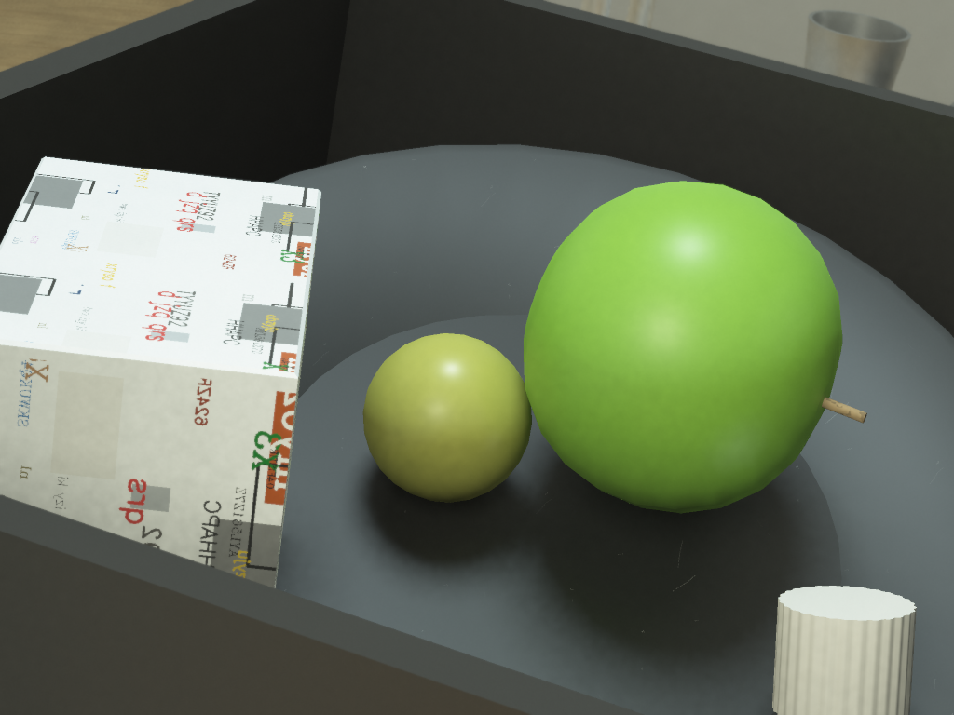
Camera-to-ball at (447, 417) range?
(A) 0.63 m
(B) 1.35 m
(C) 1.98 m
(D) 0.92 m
A
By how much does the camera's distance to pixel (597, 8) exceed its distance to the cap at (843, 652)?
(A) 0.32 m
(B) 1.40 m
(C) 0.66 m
B
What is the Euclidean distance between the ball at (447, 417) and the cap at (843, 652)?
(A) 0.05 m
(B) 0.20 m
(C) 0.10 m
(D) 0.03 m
C
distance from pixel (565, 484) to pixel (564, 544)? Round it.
0.02 m
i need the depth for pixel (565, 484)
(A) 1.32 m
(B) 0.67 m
B
